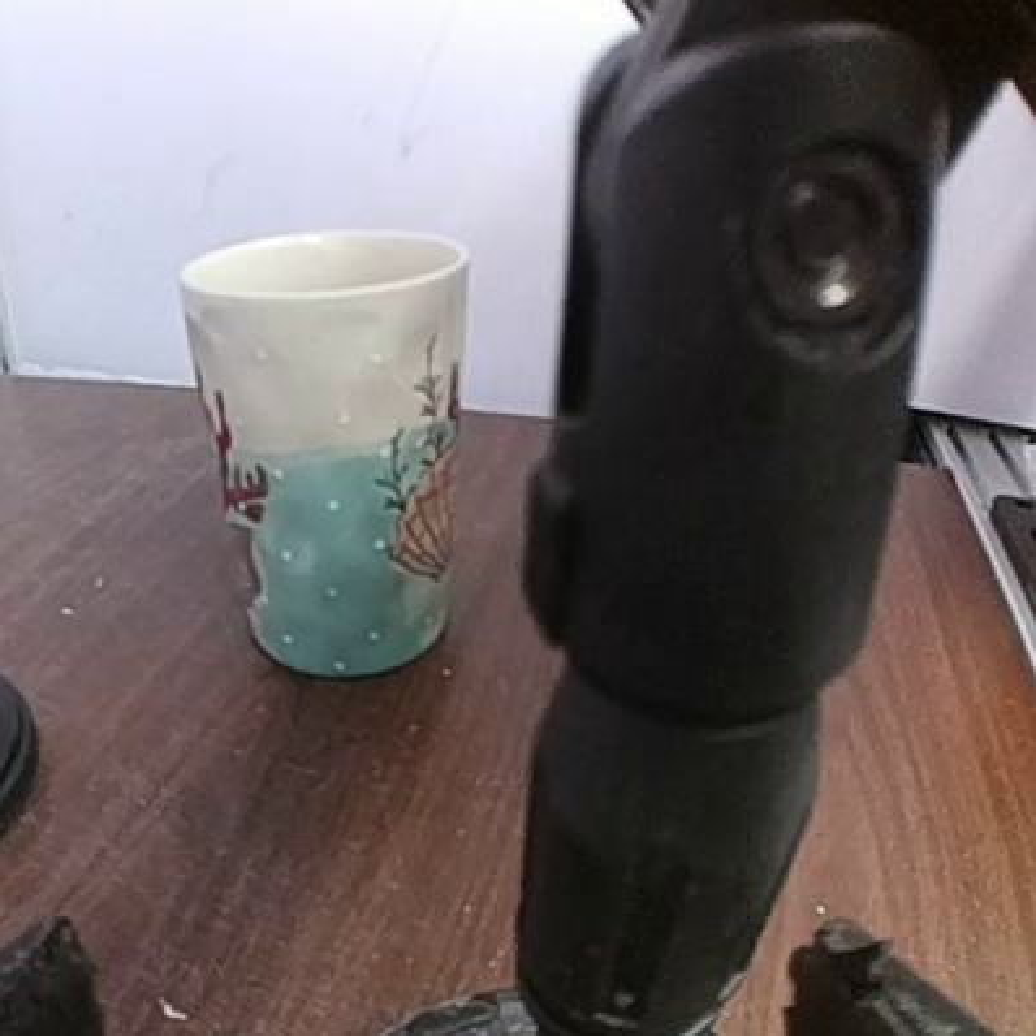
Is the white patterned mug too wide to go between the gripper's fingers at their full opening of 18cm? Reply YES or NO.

NO

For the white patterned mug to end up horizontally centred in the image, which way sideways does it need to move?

right

